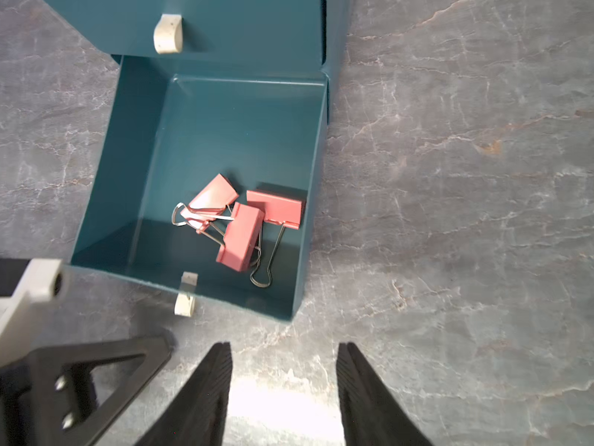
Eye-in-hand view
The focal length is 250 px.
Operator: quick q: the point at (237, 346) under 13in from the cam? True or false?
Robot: True.
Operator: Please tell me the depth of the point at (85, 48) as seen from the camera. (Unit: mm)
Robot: 298mm.
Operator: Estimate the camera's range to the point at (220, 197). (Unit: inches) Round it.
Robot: Roughly 9in from the viewpoint.
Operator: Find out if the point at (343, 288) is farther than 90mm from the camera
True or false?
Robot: True.
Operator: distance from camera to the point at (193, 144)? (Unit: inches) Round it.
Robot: The point at (193, 144) sits about 10in away.
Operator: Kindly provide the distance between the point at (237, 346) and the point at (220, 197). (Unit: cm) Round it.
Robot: Somewhere around 13cm.
